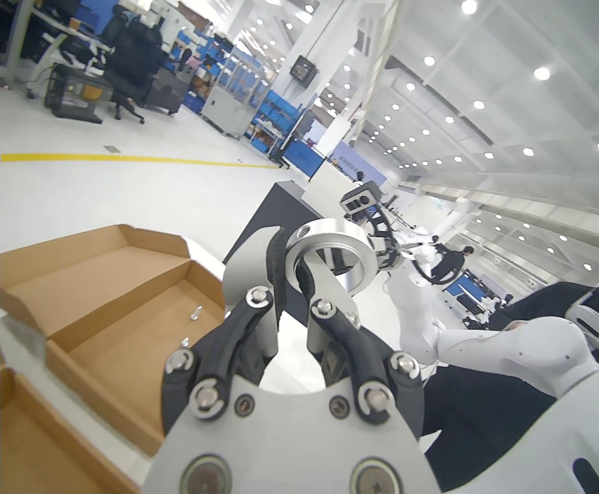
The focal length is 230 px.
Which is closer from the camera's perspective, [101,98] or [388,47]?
[101,98]

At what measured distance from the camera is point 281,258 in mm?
125

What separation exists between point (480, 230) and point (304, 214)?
785.9 cm

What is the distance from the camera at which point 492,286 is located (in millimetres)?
5622

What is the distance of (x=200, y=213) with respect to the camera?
2290 millimetres

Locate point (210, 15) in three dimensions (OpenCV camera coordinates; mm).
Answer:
(-2025, -5806, 5106)

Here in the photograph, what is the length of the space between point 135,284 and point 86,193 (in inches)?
67.16

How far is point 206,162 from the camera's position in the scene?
11.292ft

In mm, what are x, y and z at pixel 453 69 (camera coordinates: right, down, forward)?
(3702, -4141, 4759)

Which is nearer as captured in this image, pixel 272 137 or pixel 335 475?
pixel 335 475

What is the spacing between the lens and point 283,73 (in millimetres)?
5249

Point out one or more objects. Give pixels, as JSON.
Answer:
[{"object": "metal collar ring", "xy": [338, 227]}]

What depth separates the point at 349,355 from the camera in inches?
2.90

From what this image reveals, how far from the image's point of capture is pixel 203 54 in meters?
4.934

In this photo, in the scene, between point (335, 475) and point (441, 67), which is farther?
point (441, 67)

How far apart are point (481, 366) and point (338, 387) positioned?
60.1cm

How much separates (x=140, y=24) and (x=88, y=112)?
5.173 feet

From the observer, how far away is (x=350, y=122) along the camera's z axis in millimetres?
6842
